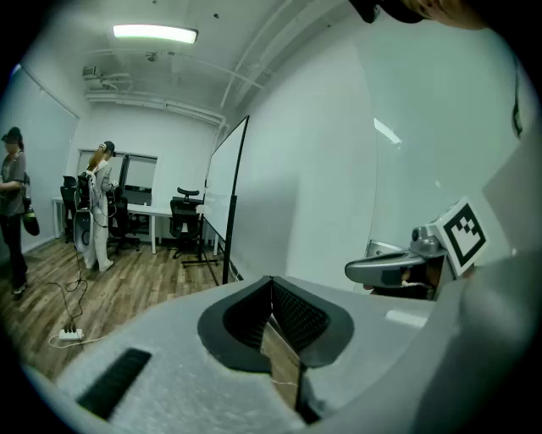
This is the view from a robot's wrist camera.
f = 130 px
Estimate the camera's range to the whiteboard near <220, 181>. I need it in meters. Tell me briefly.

It's 1.06 metres away.

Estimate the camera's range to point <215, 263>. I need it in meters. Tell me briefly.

It's 2.04 metres away.

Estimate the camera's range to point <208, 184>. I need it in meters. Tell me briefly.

It's 1.60 metres away.

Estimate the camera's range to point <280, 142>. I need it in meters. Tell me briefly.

It's 1.23 metres away.

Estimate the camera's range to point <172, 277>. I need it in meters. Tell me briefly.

It's 1.36 metres away.

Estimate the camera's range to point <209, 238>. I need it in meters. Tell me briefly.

It's 2.76 metres away.

